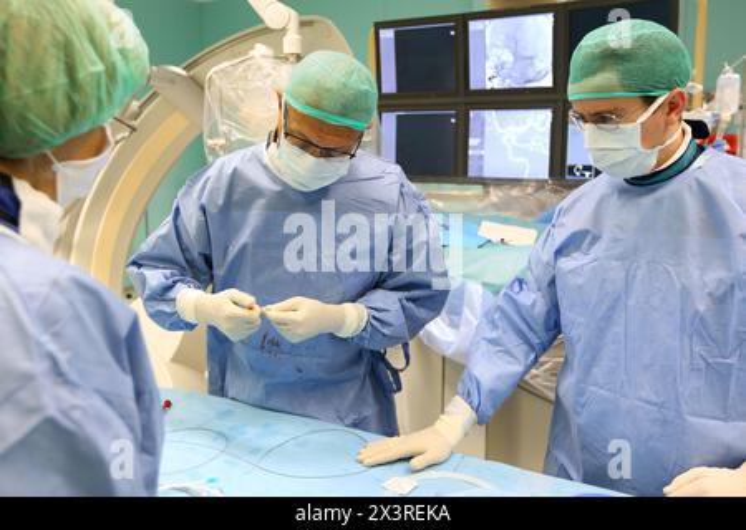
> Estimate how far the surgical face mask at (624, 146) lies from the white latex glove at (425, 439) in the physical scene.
2.2 feet.
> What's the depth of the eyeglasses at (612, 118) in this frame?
6.4 feet.
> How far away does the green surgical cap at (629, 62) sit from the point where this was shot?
6.2 feet.
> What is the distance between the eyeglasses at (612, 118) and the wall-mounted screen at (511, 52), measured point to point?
4.2 feet.
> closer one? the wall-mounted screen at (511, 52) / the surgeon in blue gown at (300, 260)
The surgeon in blue gown.
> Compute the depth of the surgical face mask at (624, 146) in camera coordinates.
6.3 feet.
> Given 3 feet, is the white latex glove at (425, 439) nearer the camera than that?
No.
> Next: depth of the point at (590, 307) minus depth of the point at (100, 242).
-3.0 feet.
